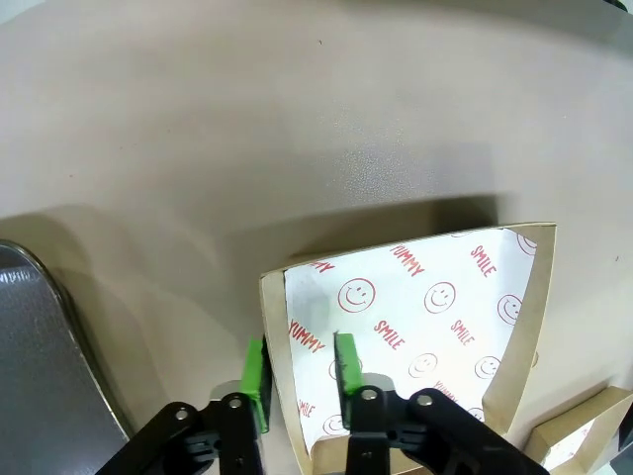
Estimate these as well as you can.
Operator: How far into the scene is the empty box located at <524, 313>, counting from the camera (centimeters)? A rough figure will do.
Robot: 17 centimeters
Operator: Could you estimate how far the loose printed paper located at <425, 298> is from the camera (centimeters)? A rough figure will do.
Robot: 18 centimeters
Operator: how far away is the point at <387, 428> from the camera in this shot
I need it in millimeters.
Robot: 89 millimeters
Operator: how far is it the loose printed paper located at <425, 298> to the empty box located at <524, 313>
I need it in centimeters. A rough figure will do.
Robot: 6 centimeters
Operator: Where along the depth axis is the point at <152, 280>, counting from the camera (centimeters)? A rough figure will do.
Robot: 15 centimeters
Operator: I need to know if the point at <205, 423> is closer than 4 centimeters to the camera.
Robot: Nope
